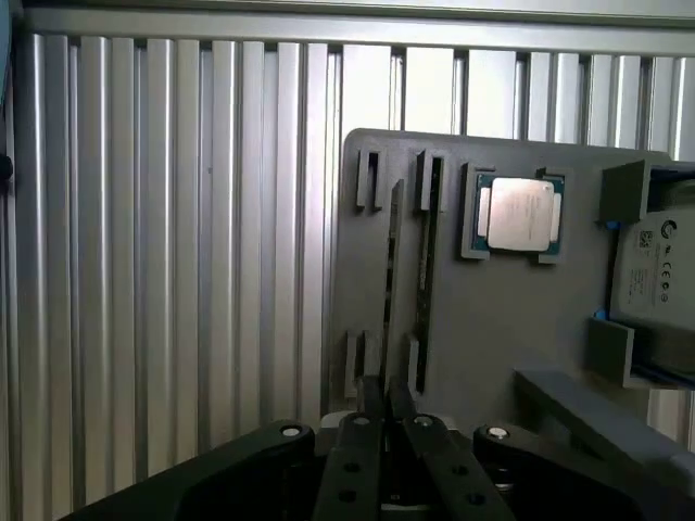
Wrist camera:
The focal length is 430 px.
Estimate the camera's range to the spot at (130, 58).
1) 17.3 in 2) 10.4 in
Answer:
2
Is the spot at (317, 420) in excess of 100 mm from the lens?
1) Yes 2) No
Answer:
1
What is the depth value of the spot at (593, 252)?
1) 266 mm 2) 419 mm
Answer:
1
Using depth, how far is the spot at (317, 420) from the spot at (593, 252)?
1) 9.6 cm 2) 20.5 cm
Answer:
2
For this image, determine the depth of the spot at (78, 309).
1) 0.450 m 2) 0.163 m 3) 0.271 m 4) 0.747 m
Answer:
3
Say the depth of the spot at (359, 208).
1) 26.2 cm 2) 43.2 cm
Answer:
1
